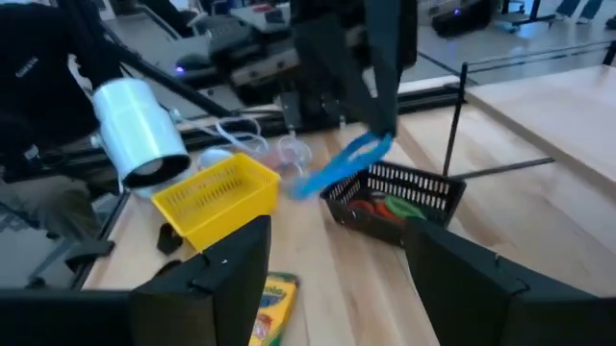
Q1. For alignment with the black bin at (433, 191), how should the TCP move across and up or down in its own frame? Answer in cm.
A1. 16.0 cm right; 11.5 cm down

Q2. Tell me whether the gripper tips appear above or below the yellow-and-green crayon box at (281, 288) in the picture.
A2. above

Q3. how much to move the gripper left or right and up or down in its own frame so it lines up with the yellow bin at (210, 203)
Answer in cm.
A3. 17.0 cm left; 16.4 cm down

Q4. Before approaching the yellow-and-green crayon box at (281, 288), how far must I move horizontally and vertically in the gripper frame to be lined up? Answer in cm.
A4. 4.1 cm left; 18.7 cm down

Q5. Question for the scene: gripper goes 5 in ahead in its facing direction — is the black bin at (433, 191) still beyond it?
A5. yes

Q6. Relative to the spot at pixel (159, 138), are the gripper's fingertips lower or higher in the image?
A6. lower

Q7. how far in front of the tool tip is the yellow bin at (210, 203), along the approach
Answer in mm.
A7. ~360 mm

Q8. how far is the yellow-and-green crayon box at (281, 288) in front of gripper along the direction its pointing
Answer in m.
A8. ~0.187 m

